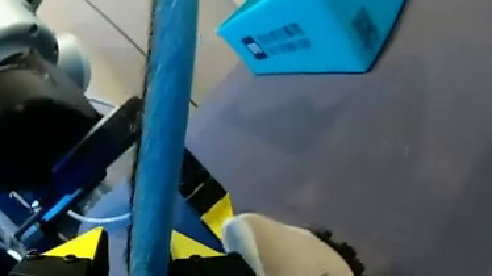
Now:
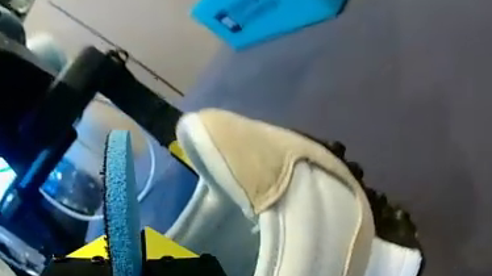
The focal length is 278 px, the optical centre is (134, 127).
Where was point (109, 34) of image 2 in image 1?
[126, 27]
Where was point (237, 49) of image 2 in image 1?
[257, 74]
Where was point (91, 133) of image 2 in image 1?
hidden
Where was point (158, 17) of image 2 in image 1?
hidden
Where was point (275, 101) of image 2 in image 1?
[290, 145]
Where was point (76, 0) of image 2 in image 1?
out of view
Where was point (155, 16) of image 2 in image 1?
hidden
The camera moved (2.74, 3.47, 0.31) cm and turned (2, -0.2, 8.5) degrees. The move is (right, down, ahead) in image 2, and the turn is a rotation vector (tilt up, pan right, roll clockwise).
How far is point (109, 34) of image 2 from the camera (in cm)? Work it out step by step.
In image 1: (126, 27)
Lens distortion: small
Without the rotation = (126, 27) rotated by (-2, 0.2, -8.5) degrees = (113, 40)
Parallax in y = 40 - 34 = 6 px, too small to triangulate
Depth ≈ 178.9 cm
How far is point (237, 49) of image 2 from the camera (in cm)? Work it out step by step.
In image 1: (257, 74)
Lens distortion: too large to triangulate
Depth ≈ 58.3 cm
